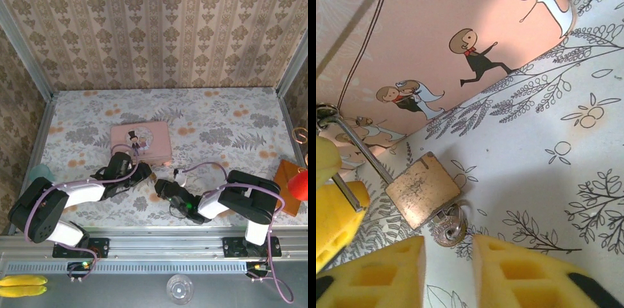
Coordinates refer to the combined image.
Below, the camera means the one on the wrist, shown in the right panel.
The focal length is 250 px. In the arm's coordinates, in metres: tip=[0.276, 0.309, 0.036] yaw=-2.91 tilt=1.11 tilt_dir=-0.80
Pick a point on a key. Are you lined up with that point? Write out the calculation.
Key: pixel (447, 232)
Going straight down, the gripper lands at: (485, 251)
Offset right in the image ≈ -0.019 m
Offset up in the image ≈ 0.011 m
Image right, in the arm's axes = (cos(yaw), sin(yaw)) = (cos(-2.91), sin(-2.91)) = (-0.973, -0.230)
Image up, in the arm's axes = (-sin(yaw), cos(yaw)) = (0.230, -0.973)
Move = offset right × image right + offset up × image up = -0.019 × (-0.973, -0.230) + 0.011 × (0.230, -0.973) = (0.021, -0.006) m
Goal = tip + move = (0.276, 0.309) + (0.021, -0.006) = (0.297, 0.303) m
Distance to move = √(0.021² + (-0.006)²) = 0.022 m
Lined up (within 0.02 m)? 0.022 ≥ 0.02, so no
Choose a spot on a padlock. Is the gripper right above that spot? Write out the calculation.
Padlock: pixel (421, 188)
Going straight down, the gripper lands at: (485, 251)
Offset right in the image ≈ -0.017 m
Offset up in the image ≈ 0.028 m
Image right, in the arm's axes = (cos(yaw), sin(yaw)) = (cos(-2.91), sin(-2.91)) = (-0.973, -0.230)
Image up, in the arm's axes = (-sin(yaw), cos(yaw)) = (0.230, -0.973)
Move = offset right × image right + offset up × image up = -0.017 × (-0.973, -0.230) + 0.028 × (0.230, -0.973) = (0.023, -0.023) m
Goal = tip + move = (0.276, 0.309) + (0.023, -0.023) = (0.299, 0.286) m
Distance to move = √(0.023² + (-0.023)²) = 0.033 m
Lined up (within 0.02 m)? 0.033 ≥ 0.02, so no
